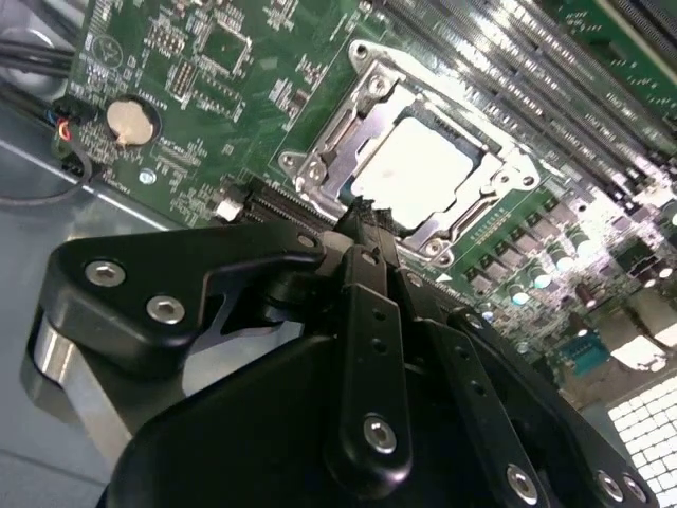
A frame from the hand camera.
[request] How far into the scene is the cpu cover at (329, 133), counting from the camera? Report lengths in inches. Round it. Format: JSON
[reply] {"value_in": 7}
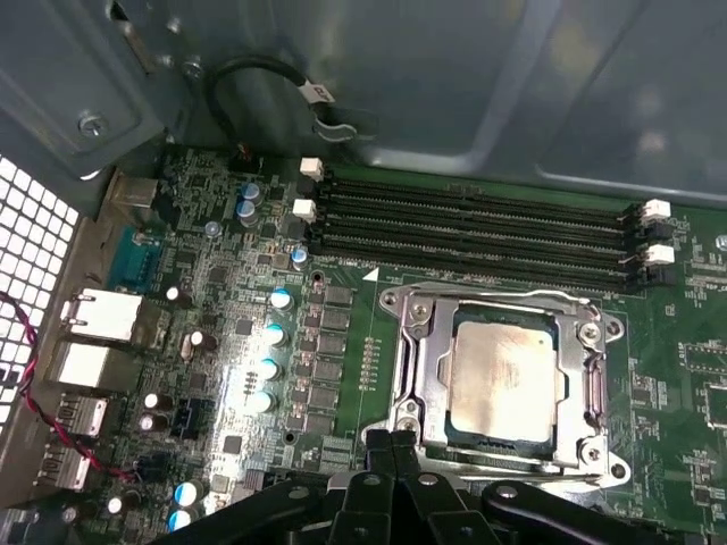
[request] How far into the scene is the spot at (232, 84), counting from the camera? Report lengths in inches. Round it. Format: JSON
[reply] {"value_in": 7}
